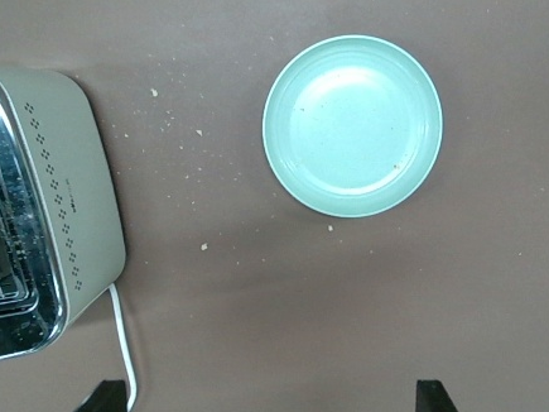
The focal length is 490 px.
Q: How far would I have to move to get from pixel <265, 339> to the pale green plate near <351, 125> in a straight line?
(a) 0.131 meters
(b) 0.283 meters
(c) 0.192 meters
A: b
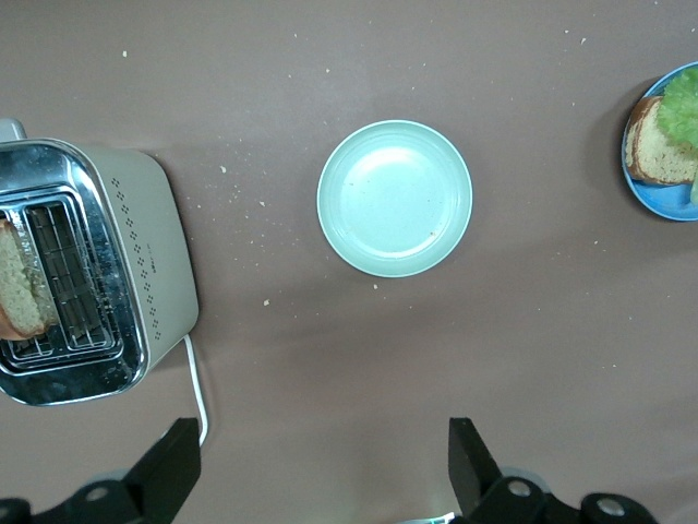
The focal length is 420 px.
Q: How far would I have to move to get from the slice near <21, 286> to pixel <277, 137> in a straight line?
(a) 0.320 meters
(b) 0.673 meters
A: a
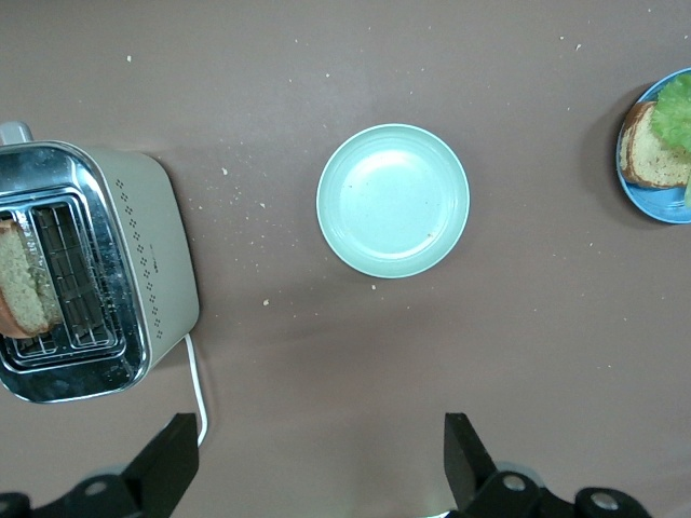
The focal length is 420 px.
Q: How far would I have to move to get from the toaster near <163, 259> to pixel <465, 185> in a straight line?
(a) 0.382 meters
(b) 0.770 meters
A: a
